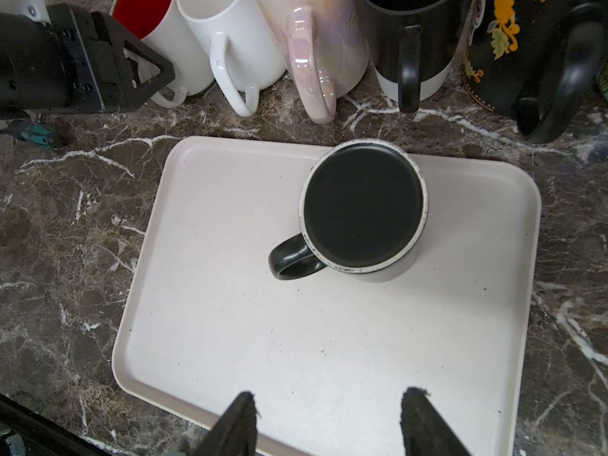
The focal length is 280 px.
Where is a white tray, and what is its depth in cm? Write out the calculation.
Pixel: (326, 342)
Opposite edges: (129, 293), (524, 339)
Size in the image = √((524 − 129)² + (339 − 293)²) = 398 px
True size ≈ 38.4 cm
Depth = focal length × true size ÷ size in the image = 280 × 38.4 ÷ 398 = 27.0 cm
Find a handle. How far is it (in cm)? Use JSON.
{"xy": [295, 262], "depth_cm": 19.3}
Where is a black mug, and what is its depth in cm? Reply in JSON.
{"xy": [411, 30], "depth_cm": 18.4}
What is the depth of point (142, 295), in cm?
31.5
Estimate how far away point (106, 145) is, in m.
0.377
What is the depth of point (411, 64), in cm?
18.8
